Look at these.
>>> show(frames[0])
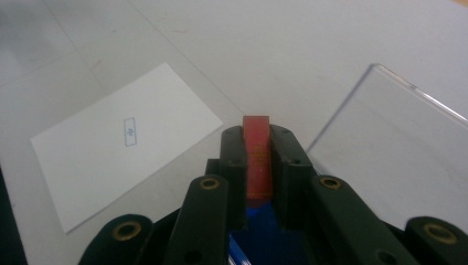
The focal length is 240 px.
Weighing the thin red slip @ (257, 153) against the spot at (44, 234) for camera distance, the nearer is the thin red slip @ (257, 153).
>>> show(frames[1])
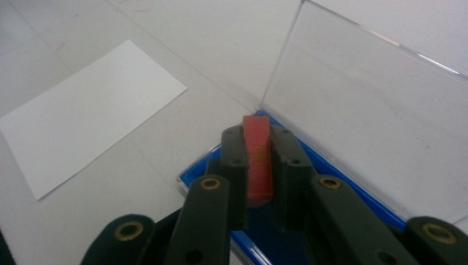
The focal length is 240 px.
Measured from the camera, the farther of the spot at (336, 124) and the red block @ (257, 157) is the spot at (336, 124).
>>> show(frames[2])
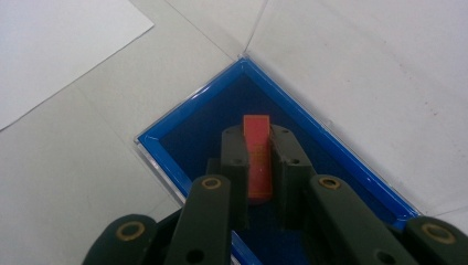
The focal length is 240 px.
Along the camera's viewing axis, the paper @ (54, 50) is 17.0 centimetres out.
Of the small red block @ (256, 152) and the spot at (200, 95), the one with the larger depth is the spot at (200, 95).
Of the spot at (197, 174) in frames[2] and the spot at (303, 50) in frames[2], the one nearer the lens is the spot at (197, 174) in frames[2].
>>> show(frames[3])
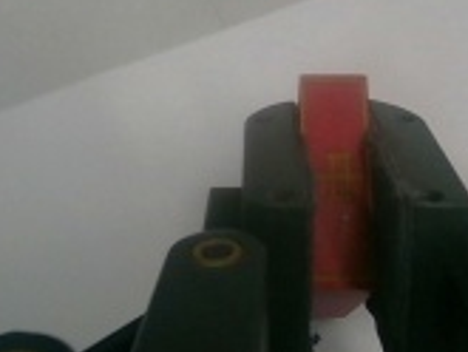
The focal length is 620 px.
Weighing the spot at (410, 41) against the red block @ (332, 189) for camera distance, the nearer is the red block @ (332, 189).
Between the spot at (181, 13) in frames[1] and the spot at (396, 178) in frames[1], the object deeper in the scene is the spot at (181, 13) in frames[1].
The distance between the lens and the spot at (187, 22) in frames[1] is 27.9 centimetres.
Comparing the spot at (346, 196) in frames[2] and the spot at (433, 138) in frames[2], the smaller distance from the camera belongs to the spot at (346, 196) in frames[2].
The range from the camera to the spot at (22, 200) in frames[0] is 19.4 centimetres.
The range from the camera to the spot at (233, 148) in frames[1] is 9.0 centimetres.
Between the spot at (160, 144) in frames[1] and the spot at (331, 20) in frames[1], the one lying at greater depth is the spot at (331, 20) in frames[1].
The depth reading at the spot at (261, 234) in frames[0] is 15.5 centimetres.
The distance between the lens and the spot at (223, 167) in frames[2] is 7.8 centimetres.
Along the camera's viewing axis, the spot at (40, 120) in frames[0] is 23.4 centimetres out.
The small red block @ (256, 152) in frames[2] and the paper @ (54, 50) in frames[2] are 16.9 centimetres apart.
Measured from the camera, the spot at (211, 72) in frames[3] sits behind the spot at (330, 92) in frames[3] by 3.9 centimetres.
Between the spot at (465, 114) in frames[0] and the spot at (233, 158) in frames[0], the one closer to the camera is the spot at (233, 158) in frames[0].
